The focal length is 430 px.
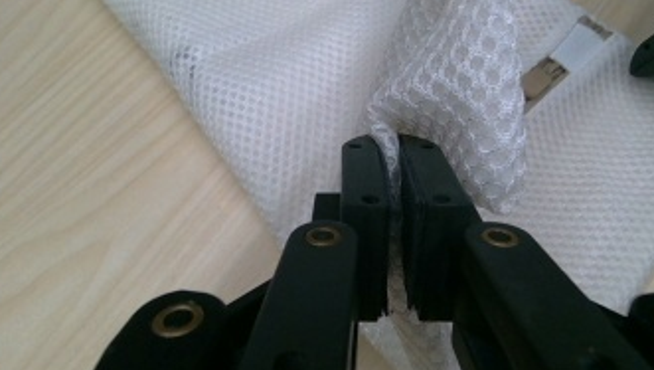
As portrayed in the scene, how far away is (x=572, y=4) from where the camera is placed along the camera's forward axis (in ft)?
0.65

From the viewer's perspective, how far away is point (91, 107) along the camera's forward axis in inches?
8.15

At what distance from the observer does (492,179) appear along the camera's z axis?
0.11 m

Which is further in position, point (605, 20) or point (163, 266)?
point (605, 20)

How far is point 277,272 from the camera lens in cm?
6.7

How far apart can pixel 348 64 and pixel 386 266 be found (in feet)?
0.42

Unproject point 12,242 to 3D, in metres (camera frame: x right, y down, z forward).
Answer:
(-0.129, 0.024, 0.187)

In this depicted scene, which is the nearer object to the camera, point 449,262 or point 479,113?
point 449,262

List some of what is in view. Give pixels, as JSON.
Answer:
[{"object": "mesh", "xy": [463, 84]}]

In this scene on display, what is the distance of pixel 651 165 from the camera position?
0.564 ft

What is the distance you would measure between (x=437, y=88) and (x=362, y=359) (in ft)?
0.34

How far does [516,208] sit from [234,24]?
0.15 m

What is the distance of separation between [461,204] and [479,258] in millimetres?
13

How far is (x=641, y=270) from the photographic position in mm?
159

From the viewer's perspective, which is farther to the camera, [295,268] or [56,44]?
[56,44]

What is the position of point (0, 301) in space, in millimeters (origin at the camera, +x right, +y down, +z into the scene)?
(-127, 46, 178)

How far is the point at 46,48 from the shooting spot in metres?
0.22

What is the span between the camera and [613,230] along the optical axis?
0.541 ft
